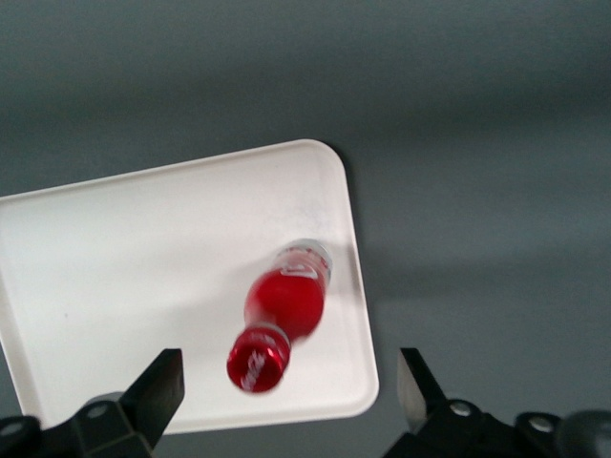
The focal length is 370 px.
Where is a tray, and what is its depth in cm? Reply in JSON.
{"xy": [144, 259], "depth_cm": 35.9}
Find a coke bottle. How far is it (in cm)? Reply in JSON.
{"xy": [279, 323], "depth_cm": 20.0}
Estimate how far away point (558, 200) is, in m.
0.319
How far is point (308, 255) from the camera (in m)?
0.297
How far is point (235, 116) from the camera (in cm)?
33.1
